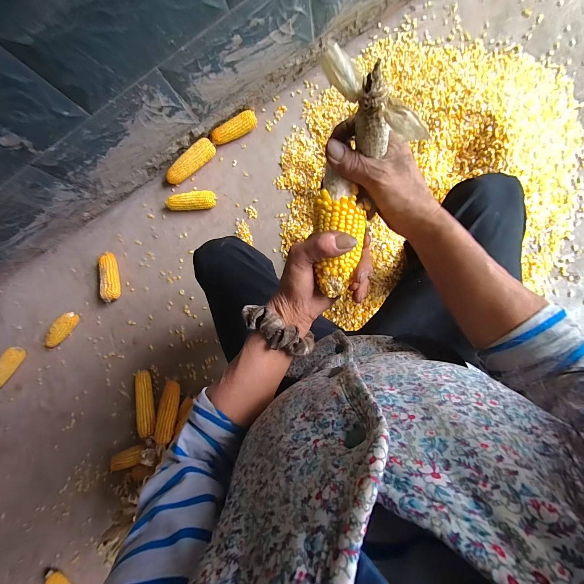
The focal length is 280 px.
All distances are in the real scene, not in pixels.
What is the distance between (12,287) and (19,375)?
1.121ft

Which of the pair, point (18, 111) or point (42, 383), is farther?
point (42, 383)

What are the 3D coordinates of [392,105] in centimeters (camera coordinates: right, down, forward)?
(7.9, -14.7, 21.9)

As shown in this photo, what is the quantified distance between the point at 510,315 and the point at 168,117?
2.968ft

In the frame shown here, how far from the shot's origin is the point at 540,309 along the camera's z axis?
9.48 inches

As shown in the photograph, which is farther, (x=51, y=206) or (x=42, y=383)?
(x=42, y=383)

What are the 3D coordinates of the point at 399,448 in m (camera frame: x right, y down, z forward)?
(0.055, 0.080, 0.142)

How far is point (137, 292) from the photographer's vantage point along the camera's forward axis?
1.003m

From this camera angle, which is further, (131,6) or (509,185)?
(131,6)

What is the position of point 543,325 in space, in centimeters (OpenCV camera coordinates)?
(21.3, 2.8, 23.4)

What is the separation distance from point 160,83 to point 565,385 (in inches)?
36.44

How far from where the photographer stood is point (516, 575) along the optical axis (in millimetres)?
90

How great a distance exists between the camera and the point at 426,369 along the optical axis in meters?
0.207

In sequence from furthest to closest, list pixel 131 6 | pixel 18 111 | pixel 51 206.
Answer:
1. pixel 51 206
2. pixel 18 111
3. pixel 131 6

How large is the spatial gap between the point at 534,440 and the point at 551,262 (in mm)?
924

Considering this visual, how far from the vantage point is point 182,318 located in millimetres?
962

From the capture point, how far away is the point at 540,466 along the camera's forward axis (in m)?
0.129

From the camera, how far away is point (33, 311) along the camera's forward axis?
1058 mm

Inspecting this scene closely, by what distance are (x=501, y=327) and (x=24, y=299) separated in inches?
58.17

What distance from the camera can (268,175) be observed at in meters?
0.929

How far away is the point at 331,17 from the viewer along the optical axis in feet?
2.460

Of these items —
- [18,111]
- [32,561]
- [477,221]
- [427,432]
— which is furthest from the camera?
[32,561]

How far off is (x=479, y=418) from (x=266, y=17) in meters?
0.908
